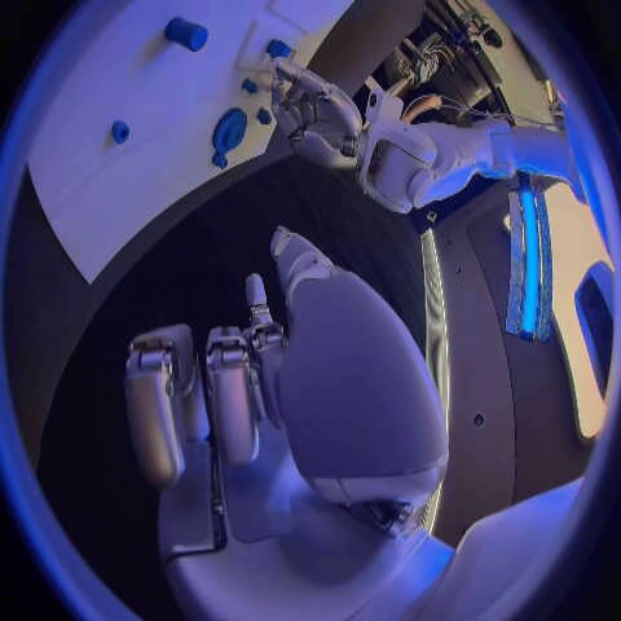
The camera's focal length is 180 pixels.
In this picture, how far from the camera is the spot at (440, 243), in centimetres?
188 cm.
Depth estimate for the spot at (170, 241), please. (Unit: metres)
0.25 m.
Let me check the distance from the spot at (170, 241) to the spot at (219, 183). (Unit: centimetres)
14 cm.
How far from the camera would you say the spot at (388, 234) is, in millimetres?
1531 mm.
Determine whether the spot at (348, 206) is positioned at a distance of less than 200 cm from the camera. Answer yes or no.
Yes.
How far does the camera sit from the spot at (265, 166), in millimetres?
414 mm.
